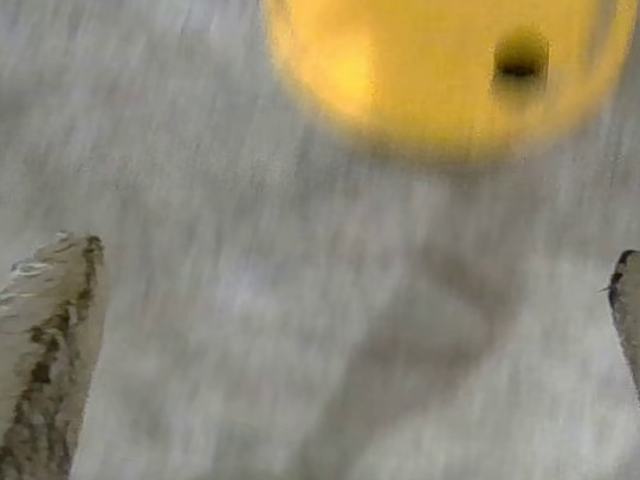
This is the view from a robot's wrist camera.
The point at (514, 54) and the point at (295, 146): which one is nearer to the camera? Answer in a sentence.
The point at (514, 54) is closer to the camera.
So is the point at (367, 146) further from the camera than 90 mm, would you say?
Yes
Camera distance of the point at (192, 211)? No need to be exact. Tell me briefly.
Roughly 205 mm.
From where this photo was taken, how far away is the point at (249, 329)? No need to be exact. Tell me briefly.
Roughly 227 mm.
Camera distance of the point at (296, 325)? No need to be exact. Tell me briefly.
Approximately 223 mm.
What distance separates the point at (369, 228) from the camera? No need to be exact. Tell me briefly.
198 mm, roughly.
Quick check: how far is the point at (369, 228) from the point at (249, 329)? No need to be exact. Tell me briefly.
Looks like 54 mm.
